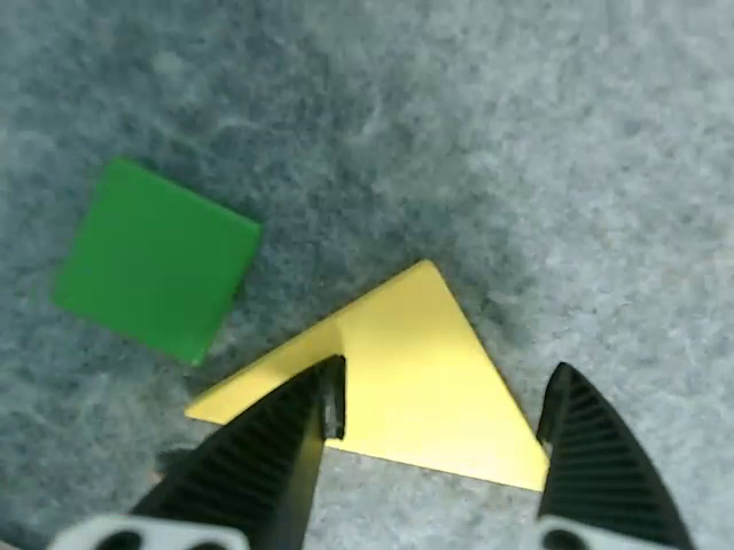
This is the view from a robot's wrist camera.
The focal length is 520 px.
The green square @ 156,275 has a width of 35 millimetres.
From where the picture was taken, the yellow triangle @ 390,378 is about 123 millimetres away.
